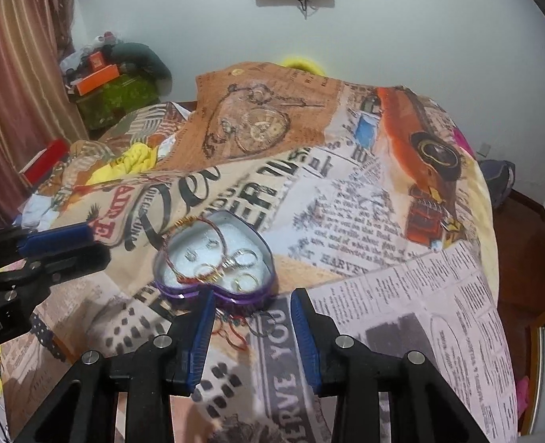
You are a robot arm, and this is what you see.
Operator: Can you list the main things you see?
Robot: An open tin, small jewellery-like items, a patterned bedspread, a curtain and a wall
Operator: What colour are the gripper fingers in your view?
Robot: Black
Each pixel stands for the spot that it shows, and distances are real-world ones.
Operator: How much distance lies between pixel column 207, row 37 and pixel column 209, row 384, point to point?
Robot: Approx. 160.9 centimeters.
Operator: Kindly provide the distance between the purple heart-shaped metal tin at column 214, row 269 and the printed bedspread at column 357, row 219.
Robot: Approx. 15.9 centimeters.
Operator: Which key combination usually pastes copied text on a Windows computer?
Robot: Ctrl + V
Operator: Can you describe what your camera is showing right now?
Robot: My black gripper is over a bed with a patterned cover, where an open tin holding small shiny items sits with a few more trinkets beside it.
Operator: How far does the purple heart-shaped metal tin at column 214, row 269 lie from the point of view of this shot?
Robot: Approx. 19.8 centimeters.
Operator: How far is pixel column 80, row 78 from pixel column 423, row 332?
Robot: Approx. 185.7 centimeters.
